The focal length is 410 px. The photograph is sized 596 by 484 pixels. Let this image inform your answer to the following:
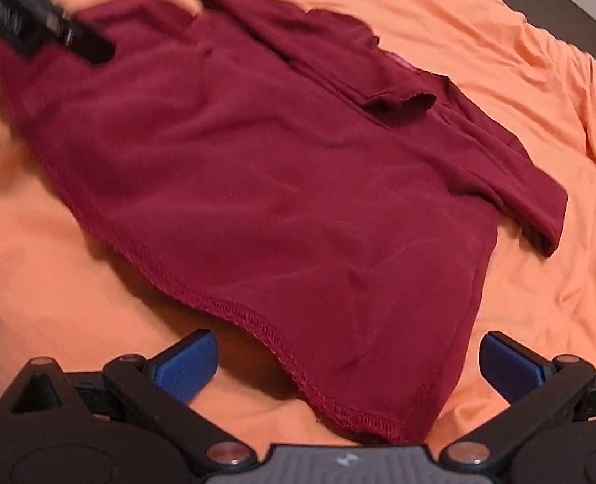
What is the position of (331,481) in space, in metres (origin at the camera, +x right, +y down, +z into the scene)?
(0.004, 0.034, 0.051)

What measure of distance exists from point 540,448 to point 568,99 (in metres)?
0.927

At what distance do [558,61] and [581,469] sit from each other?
0.994m

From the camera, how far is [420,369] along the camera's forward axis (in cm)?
17.6

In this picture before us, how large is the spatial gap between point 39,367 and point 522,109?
2.561ft

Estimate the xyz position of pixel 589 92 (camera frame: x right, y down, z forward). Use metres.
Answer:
(0.636, -0.336, 0.697)

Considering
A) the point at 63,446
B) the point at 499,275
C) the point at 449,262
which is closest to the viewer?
the point at 63,446

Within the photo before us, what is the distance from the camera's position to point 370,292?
0.189 m

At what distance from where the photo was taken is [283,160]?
25.4 cm

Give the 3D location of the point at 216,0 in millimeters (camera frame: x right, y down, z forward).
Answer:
(-110, -300, 444)

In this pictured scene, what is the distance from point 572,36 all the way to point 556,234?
1.771 m

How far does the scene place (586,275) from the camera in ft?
1.292

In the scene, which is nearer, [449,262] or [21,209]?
[21,209]

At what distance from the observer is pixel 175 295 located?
0.507 ft

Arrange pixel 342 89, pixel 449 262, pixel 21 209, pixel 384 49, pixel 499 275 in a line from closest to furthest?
pixel 21 209, pixel 449 262, pixel 499 275, pixel 342 89, pixel 384 49

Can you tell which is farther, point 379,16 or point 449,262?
point 379,16

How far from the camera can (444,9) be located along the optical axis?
0.810 m

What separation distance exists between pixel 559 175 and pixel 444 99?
0.223 metres

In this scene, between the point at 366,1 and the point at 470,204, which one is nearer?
the point at 470,204

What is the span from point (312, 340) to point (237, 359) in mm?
32

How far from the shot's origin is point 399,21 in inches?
26.77

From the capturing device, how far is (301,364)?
0.157m

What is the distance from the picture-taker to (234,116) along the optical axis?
0.835 feet
